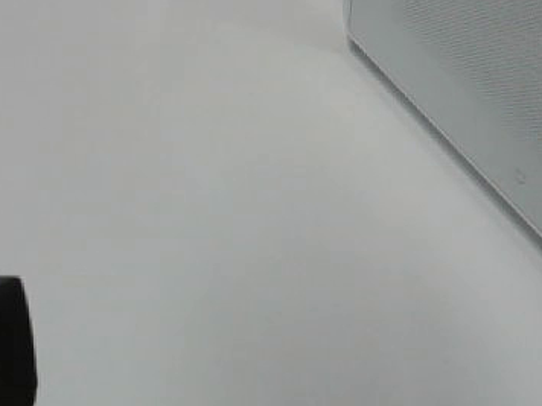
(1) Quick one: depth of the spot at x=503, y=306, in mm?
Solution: Roughly 401 mm.
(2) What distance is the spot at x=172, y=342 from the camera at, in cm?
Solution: Roughly 39 cm.
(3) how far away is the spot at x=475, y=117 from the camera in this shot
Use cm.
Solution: Roughly 43 cm.
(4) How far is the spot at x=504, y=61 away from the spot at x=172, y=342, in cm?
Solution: Roughly 23 cm.
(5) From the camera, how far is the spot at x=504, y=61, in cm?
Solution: Roughly 39 cm.
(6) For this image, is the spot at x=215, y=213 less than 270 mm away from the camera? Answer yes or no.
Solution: No.
